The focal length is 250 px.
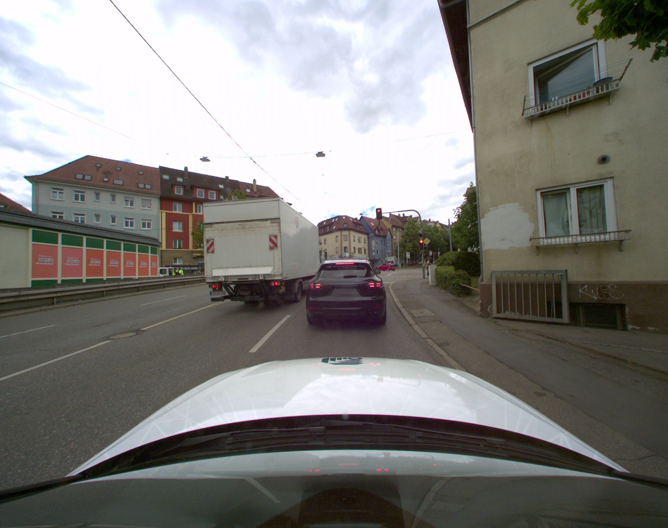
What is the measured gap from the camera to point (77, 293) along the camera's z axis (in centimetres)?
1094

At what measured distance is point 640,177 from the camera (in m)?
4.87

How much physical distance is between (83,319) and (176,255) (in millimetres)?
42085

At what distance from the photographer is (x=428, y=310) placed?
7.07m

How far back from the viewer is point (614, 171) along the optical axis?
5.08 m

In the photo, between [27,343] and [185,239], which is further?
[185,239]

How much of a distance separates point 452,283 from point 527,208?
3.57m

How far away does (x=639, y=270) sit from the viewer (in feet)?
15.9

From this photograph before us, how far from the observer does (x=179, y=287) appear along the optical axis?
56.9ft

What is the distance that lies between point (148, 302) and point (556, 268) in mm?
14118

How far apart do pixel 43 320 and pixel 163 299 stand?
4.15 meters

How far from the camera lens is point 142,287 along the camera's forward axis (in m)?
14.8

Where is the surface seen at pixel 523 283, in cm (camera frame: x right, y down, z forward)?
(428, 47, 580)

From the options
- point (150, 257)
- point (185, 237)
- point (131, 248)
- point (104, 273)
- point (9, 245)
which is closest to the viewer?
point (9, 245)

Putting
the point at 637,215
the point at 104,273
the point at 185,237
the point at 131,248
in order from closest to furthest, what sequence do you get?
1. the point at 637,215
2. the point at 104,273
3. the point at 131,248
4. the point at 185,237

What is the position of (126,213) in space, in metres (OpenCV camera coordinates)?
(-34.12, -7.70, 40.13)

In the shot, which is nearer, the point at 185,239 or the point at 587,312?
the point at 587,312

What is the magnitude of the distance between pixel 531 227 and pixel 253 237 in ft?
23.7

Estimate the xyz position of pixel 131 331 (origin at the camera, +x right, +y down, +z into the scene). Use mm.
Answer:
(-4933, 1612, 5950)

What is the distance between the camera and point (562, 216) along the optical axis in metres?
5.65

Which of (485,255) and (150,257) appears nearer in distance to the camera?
(485,255)

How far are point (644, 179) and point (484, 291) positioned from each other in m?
3.52

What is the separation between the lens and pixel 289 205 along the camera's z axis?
28.5ft
